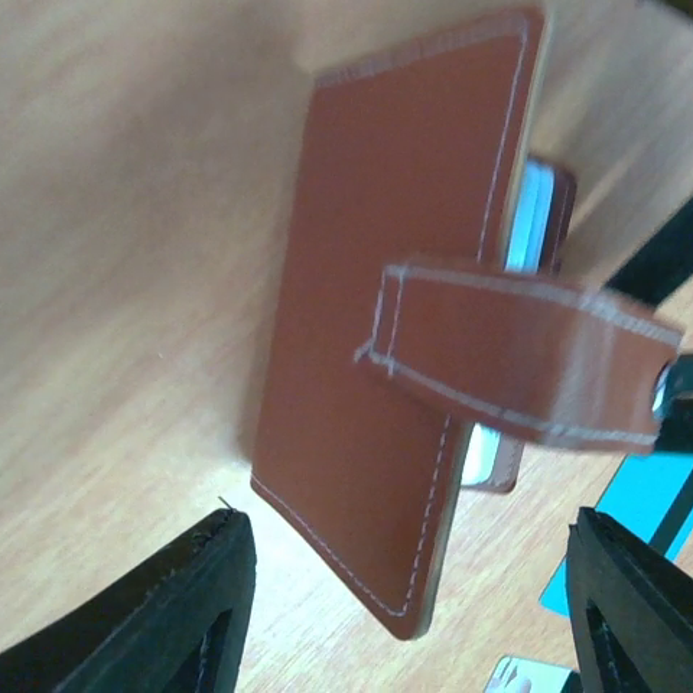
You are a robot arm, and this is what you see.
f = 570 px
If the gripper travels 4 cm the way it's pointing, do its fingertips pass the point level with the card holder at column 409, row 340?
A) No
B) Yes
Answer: B) Yes
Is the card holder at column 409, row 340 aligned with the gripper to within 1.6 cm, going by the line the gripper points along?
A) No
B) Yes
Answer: A) No
